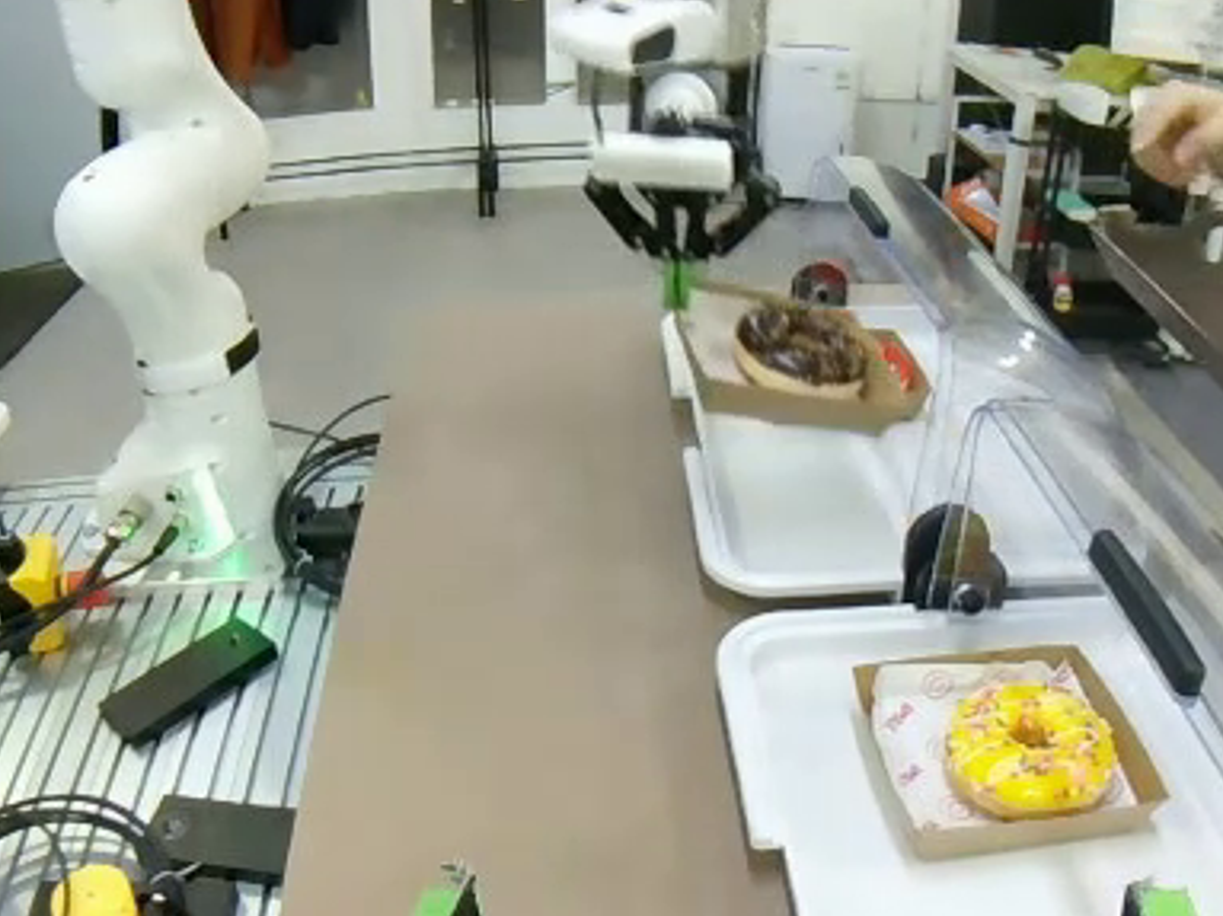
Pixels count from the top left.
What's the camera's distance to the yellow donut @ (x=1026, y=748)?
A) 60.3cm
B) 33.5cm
A) 60.3cm
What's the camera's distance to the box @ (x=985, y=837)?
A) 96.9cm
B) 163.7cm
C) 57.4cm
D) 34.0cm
C) 57.4cm
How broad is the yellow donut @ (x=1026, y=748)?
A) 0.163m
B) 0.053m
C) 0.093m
C) 0.093m
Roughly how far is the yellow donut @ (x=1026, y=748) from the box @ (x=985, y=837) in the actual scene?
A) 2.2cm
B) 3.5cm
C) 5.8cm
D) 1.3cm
C) 5.8cm
